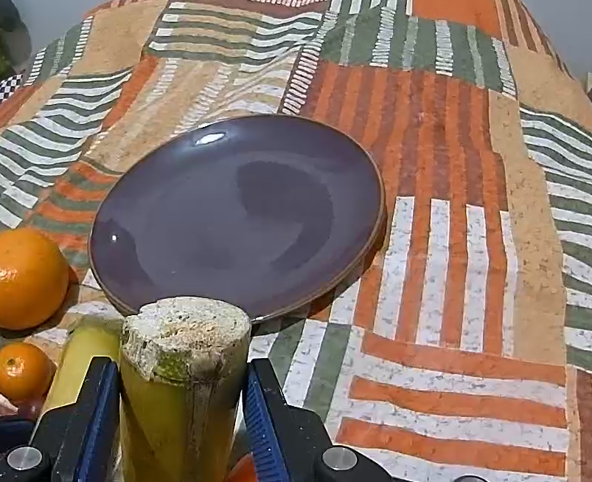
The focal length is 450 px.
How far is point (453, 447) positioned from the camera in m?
0.183

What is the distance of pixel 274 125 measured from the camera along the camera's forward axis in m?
0.347

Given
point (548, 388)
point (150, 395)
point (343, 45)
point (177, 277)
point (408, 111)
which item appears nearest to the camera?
point (150, 395)

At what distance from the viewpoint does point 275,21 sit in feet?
1.676

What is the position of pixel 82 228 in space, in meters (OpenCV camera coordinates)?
(-0.154, -0.010, 0.307)

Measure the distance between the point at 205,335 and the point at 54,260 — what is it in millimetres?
186

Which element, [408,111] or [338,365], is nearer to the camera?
[338,365]

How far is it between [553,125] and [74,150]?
0.478m

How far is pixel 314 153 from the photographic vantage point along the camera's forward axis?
0.323 meters

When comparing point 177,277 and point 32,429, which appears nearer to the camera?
point 32,429

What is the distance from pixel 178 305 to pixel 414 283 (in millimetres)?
162

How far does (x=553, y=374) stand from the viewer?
205mm

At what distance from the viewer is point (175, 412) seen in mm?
102

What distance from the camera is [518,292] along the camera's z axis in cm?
23.6

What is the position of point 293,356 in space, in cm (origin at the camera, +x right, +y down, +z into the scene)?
(0.0, 5.6, 21.9)

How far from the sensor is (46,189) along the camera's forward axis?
1.177 ft

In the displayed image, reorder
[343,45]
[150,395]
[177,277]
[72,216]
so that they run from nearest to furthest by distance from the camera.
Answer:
[150,395]
[177,277]
[72,216]
[343,45]

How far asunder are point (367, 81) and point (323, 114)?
0.062m

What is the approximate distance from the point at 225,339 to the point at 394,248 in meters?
0.174

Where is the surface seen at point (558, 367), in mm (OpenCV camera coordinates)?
(144, 62, 207)

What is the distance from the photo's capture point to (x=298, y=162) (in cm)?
32.2

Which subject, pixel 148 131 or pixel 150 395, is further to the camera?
pixel 148 131

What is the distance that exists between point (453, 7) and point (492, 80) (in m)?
0.153
